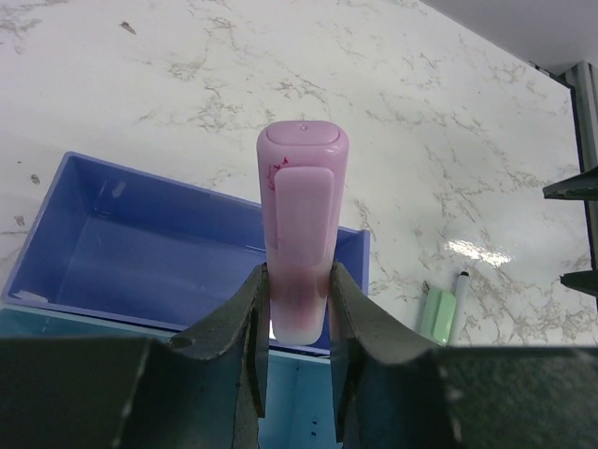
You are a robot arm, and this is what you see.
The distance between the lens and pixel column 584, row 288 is 27.5 centimetres.
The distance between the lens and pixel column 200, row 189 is 19.4 centimetres.
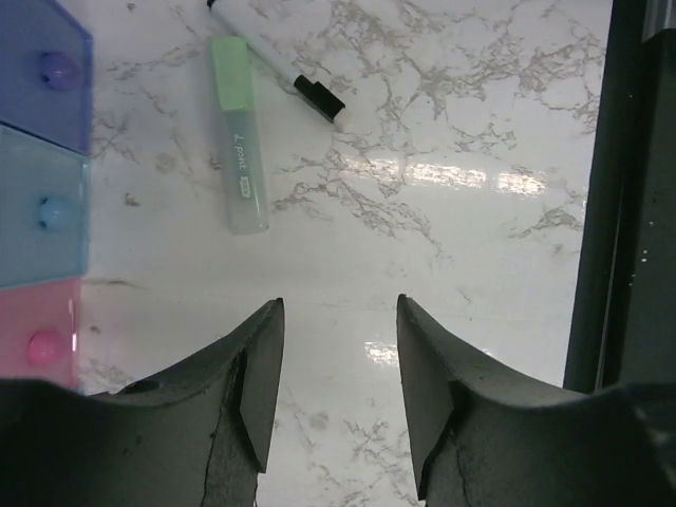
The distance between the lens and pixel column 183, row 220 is 26.1 centimetres.
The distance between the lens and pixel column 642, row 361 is 28.6 centimetres.
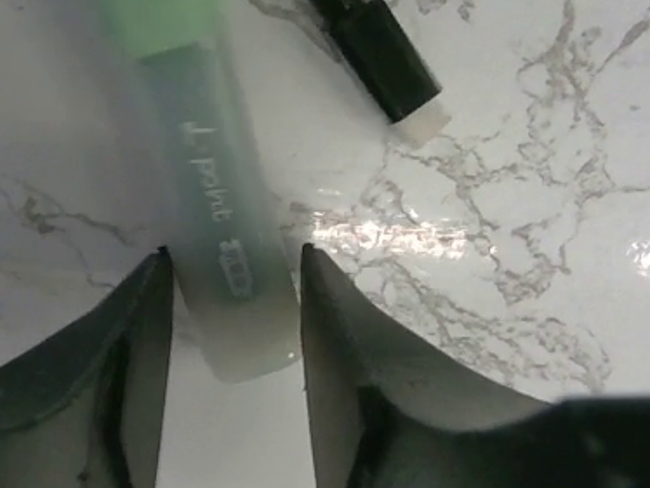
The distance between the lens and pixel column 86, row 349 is 9.0 centimetres.
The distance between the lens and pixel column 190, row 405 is 16.5 centimetres.
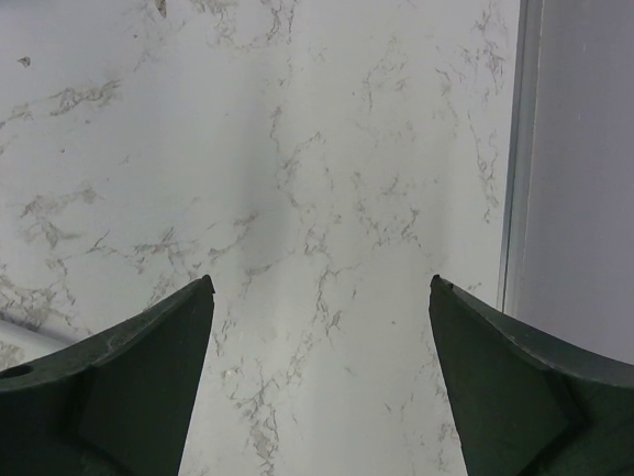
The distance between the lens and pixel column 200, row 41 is 26.2 centimetres.
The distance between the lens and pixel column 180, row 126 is 26.0 centimetres.
